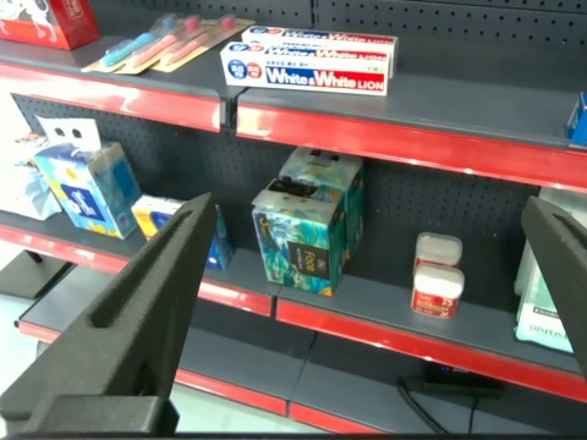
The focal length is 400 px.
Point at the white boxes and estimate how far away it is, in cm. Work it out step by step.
Pixel: (307, 61)
Endpoints: (222, 62), (388, 73)
Span in pixels = √((388 - 222)² + (73 - 62)²) = 166 px
Physical span ≈ 20.3 cm
Depth = focal length · physical span / span in pixels = 400 · 20.3 / 166 = 48.9 cm
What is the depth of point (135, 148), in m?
0.966
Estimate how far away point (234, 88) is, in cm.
49.9
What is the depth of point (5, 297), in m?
1.248
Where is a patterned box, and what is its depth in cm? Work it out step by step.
Pixel: (307, 220)
Endpoints: (258, 237), (344, 237)
Span in pixels = 344 - 258 = 86 px
Physical span ≈ 14.4 cm
Depth = focal length · physical span / span in pixels = 400 · 14.4 / 86 = 67.0 cm
